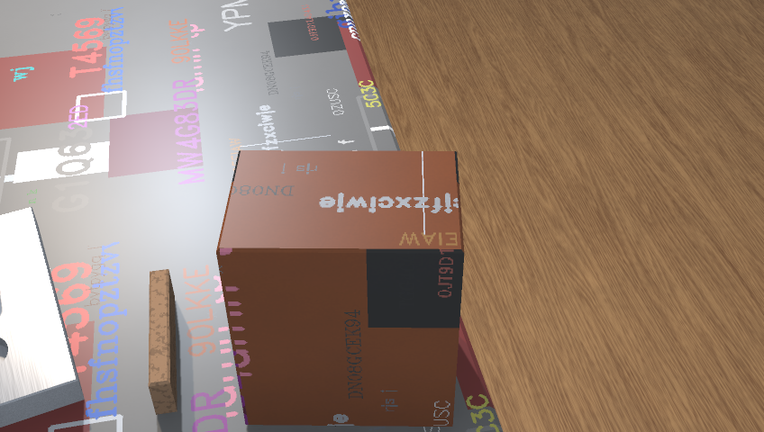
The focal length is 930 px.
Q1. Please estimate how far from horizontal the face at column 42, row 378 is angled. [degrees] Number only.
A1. 0

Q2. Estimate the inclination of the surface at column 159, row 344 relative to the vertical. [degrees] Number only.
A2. 90

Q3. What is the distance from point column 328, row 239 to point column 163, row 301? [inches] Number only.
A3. 3.7

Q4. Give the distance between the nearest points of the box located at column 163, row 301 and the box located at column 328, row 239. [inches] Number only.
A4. 0.9

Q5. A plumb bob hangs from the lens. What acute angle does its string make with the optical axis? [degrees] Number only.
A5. 49

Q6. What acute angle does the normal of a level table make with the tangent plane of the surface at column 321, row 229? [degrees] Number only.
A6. 90

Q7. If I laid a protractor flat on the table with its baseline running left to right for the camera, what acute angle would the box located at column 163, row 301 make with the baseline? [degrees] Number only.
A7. 80

